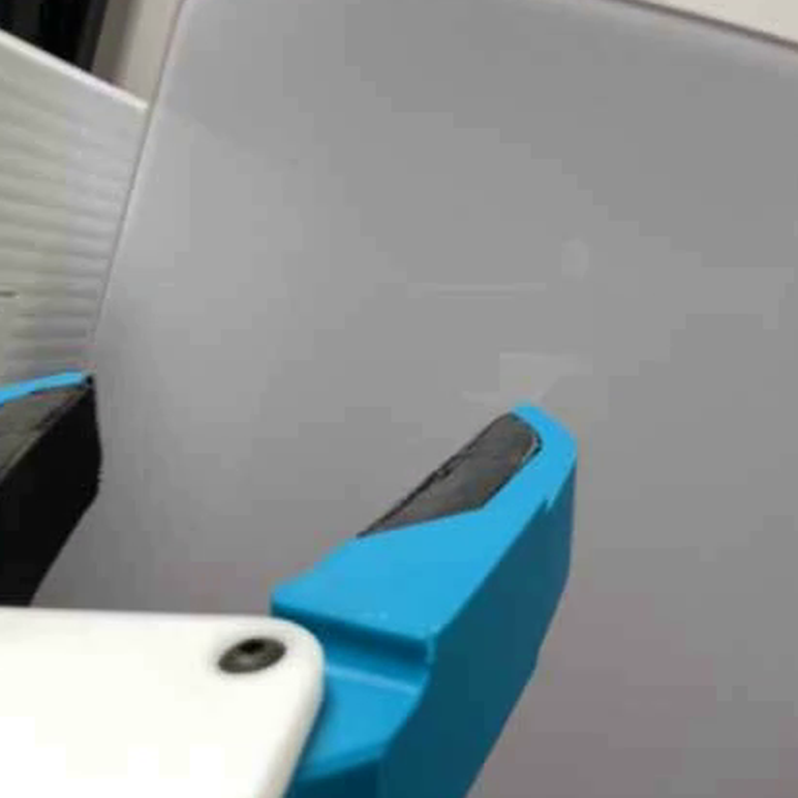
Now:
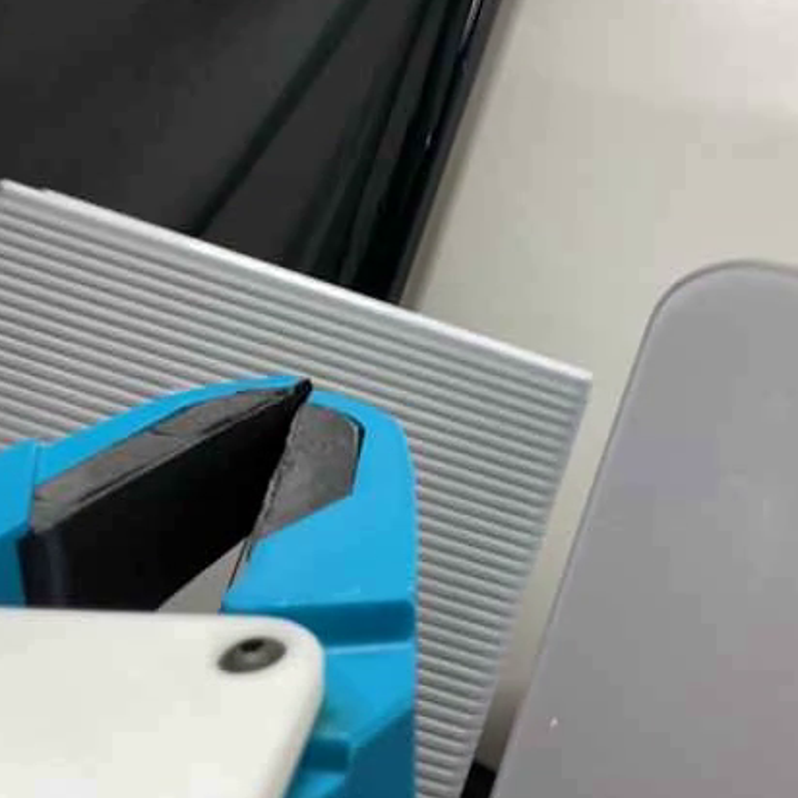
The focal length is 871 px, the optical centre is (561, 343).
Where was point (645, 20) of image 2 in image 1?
out of view
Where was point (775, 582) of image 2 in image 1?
[339, 336]
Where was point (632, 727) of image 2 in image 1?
[183, 526]
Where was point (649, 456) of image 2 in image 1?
[183, 199]
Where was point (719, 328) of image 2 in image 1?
[257, 28]
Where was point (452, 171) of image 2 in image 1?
out of view
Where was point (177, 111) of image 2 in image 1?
out of view
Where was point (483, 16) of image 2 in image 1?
out of view
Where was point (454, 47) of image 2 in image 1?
out of view
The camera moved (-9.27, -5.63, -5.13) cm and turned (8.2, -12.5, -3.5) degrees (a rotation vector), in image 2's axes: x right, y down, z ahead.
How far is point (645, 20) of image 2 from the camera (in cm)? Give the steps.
Same point in image 1: out of view, so can't triangulate
Depth ~ 105.4 cm
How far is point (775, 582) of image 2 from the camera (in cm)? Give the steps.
Same point in image 1: (339, 336)
Lens distortion: small
Without the rotation = (339, 336) rotated by (-8.2, 12.5, 3.5) degrees = (530, 453)
Parallax in x = 530 - 775 = -245 px
Pixels from centre = 530 - 561 = -31 px
Depth = (focal length * move right - pixels from centre * move ahead) / parallax = (871 * (-9.27) - (-31) * (-5.13)) / (-245) = (-8074.17 - 159.03) / (-245) = -8233.2 / (-245) = 33.6 cm
